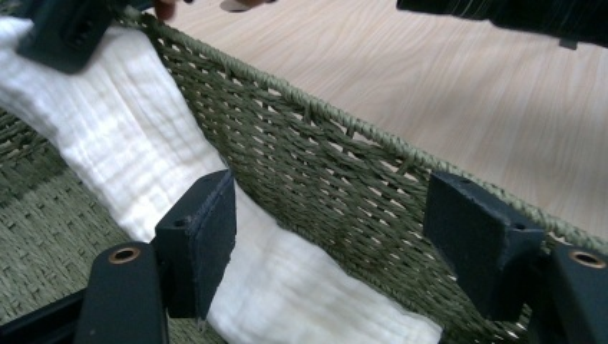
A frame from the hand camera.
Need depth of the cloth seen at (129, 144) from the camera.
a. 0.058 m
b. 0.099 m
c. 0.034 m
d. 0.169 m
d. 0.169 m
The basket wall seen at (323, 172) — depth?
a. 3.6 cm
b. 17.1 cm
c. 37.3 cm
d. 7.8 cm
b. 17.1 cm
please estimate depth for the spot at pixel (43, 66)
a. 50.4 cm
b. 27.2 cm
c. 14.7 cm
c. 14.7 cm
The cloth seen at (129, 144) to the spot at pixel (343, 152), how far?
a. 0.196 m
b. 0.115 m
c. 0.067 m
b. 0.115 m
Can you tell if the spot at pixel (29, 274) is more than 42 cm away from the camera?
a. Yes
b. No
b. No
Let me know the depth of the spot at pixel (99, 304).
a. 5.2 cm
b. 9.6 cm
a. 5.2 cm
